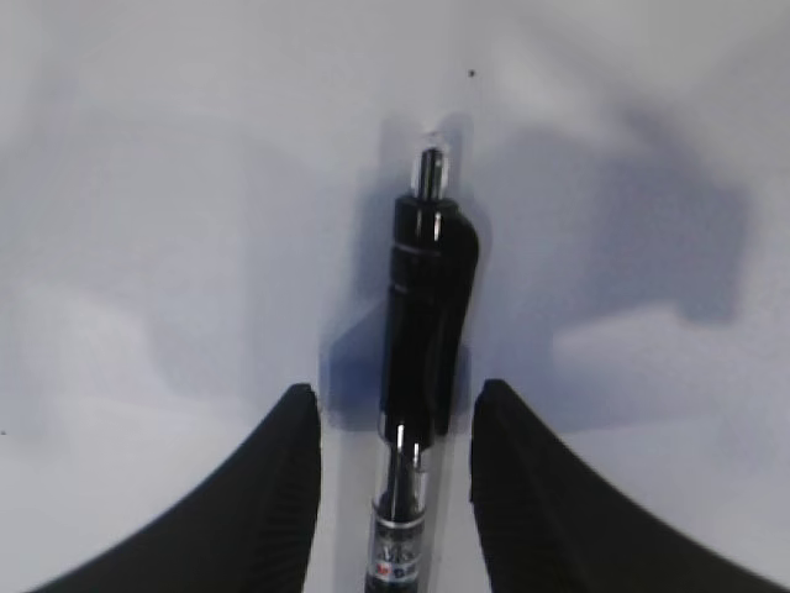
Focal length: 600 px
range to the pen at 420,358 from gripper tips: 1.4 centimeters.
